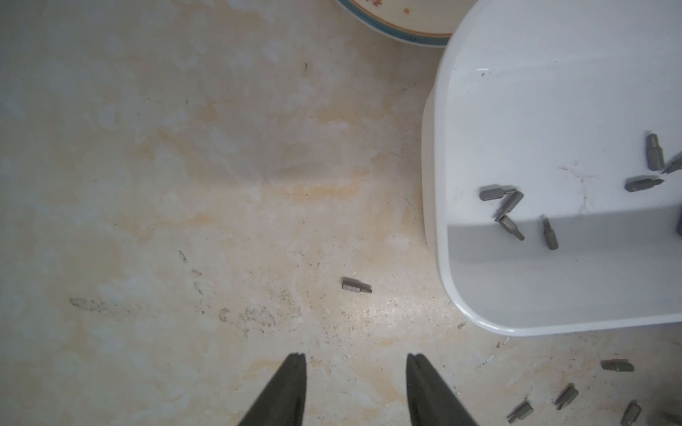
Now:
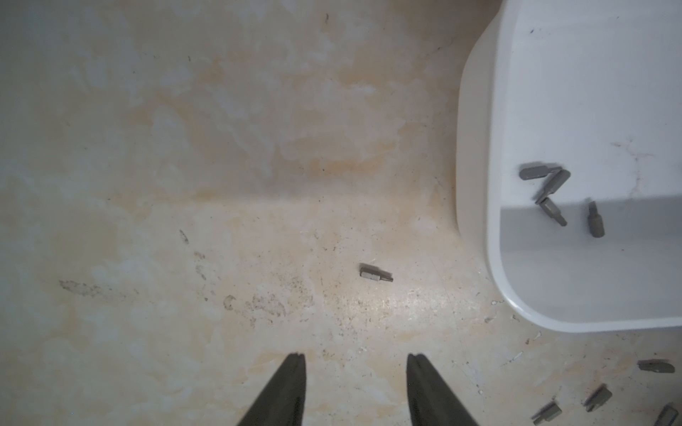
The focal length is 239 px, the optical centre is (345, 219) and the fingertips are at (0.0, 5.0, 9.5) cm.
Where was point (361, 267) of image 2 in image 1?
[343, 280]
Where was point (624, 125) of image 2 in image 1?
[567, 151]
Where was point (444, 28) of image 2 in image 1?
[408, 73]
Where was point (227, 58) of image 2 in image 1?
[219, 101]
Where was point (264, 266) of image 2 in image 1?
[255, 281]
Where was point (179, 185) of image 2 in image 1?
[178, 210]
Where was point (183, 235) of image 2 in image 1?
[182, 255]
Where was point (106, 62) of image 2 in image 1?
[114, 107]
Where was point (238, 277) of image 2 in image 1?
[232, 291]
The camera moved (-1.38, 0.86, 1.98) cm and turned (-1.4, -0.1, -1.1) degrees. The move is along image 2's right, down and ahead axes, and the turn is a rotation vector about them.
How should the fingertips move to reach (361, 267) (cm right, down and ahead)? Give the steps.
In image 1: (343, 280)
Lens distortion: small
With the camera's turn undone = (343, 280) rotated by (1.4, 0.1, 1.1) degrees = (342, 274)
Shift in x = 342 − 361 = -19 px
Pixels from centre = 342 − 345 = -3 px
Depth = (focal length × move right − pixels from centre × move ahead) ÷ shift = (239 × (-1.38) − (-3) × 1.98) ÷ (-19) = (-329.82 − (-5.94)) ÷ (-19) = -323.88 ÷ (-19) = 17.0 cm
Right of the camera ≈ 1.1 cm
Down from the camera ≈ 3.2 cm
From the fingertips = (right, down, depth) − fingertips = (1.1, 3.2, 17.0) − (0.0, 5.0, 9.5) = (1.1, -1.8, 7.5) cm
If I closed now, would that point be between the fingertips? no
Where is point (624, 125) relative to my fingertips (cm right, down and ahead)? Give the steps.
In image 1: (567, 151)
Lens distortion: small
With the camera's turn undone = (567, 151) rotated by (1.4, 0.1, 1.1) degrees = (571, 149)
Shift in x = 571 − 624 = -53 px
Pixels from centre = 571 − 345 = 226 px
Depth = (focal length × move right − pixels from centre × move ahead) ÷ shift = (239 × (-1.38) − 226 × 1.98) ÷ (-53) = (-329.82 − 447.48) ÷ (-53) = -777.3 ÷ (-53) = 14.7 cm
Right of the camera ≈ 17.2 cm
Down from the camera ≈ -5.5 cm
From the fingertips = (right, down, depth) − fingertips = (17.2, -5.5, 14.7) − (0.0, 5.0, 9.5) = (17.2, -10.5, 5.2) cm
If I closed now, would that point be between the fingertips? no
